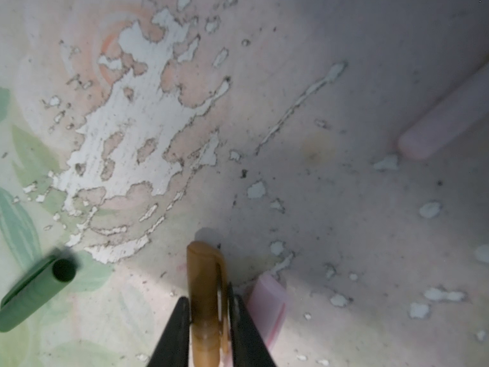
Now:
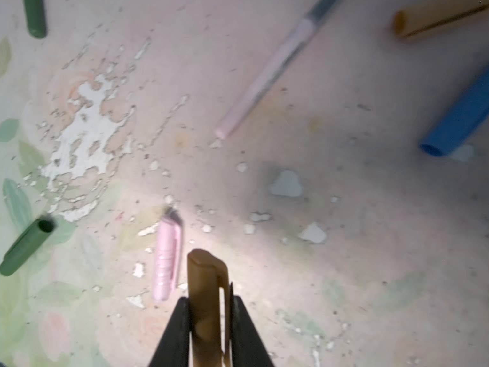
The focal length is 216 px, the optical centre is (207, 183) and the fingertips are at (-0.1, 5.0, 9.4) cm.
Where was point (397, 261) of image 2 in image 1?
out of view
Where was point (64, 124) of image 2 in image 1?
[92, 104]
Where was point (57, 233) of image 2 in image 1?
[81, 276]
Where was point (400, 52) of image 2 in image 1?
out of view
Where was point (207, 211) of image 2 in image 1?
[344, 275]
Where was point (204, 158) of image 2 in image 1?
[358, 186]
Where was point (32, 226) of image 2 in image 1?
[42, 267]
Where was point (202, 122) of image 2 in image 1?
[366, 119]
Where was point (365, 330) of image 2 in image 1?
out of view
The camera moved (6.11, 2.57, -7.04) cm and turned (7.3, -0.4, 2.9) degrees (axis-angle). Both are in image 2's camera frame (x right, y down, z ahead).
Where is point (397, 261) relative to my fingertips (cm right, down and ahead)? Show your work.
In image 1: out of view, so can't triangulate
Estimated depth ≈ 13.8 cm
Right of the camera ≈ 12.2 cm
Down from the camera ≈ 4.6 cm
Offset = (right, down, depth) - fingertips = (12.2, 4.6, 13.8) - (-0.1, 5.0, 9.4) = (12.3, -0.4, 4.4) cm
Would the fingertips close on that exact spot? no
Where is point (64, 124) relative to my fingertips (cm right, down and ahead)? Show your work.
In image 1: (92, 104)
Lens distortion: small
With the camera's turn undone = (92, 104) rotated by (-7.3, 0.4, -2.9) degrees = (95, 140)
Parallax in x = 95 - 64 = 31 px
Pixels from centre = 95 - 207 = -112 px
Depth = (focal length × move right - pixels from centre × move ahead) / parallax = (216 × 6.11 - (-112) × (-7.04)) / 31 = (1319.76 - 788.48) / 31 = 531.28 / 31 = 17.1 cm
Right of the camera ≈ -11.3 cm
Down from the camera ≈ -4.4 cm
Offset = (right, down, depth) - fingertips = (-11.3, -4.4, 17.1) - (-0.1, 5.0, 9.4) = (-11.2, -9.4, 7.7) cm
Would the fingertips close on that exact spot? no
